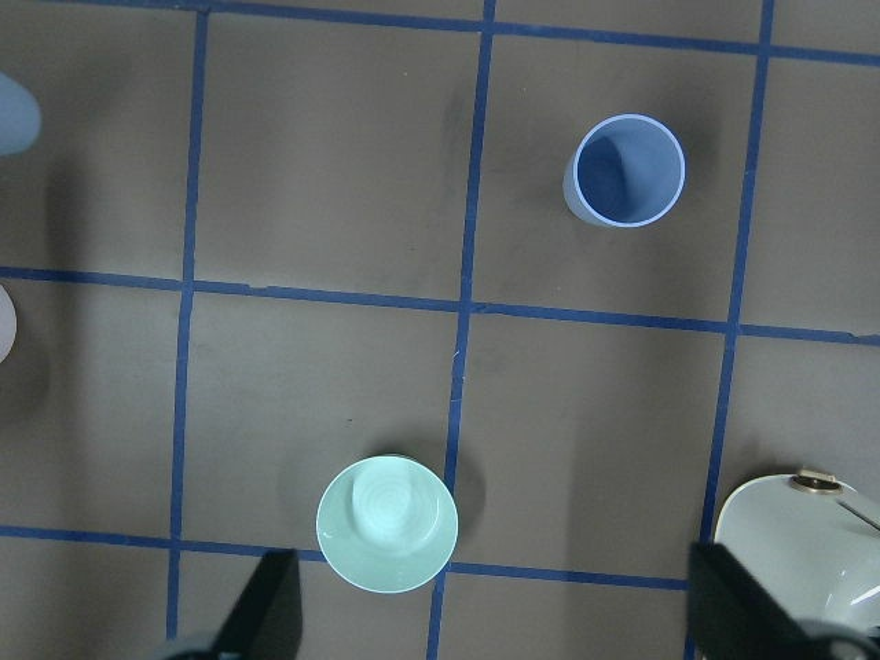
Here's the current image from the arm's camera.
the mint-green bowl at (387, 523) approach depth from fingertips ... 40cm
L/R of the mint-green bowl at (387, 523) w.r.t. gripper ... left
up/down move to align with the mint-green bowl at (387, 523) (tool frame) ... 16cm down
